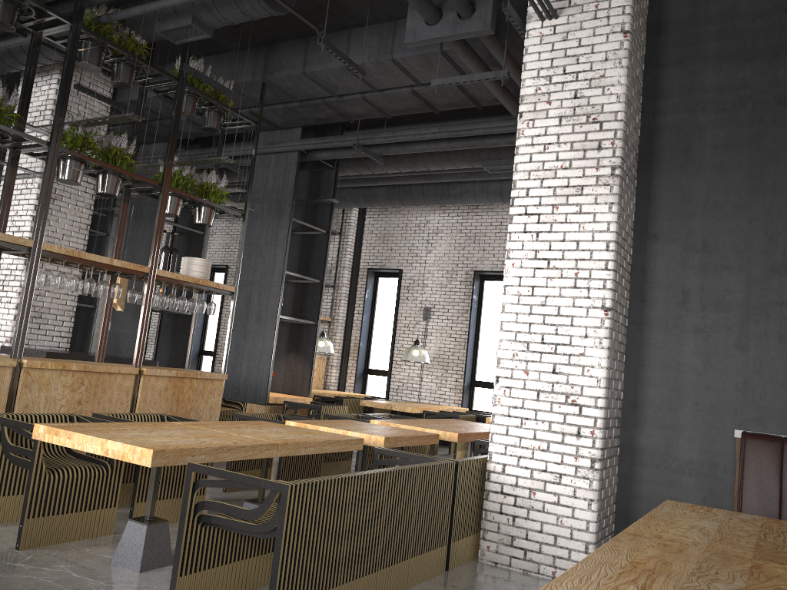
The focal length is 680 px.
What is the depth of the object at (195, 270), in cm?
768.6
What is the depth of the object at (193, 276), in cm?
767.7
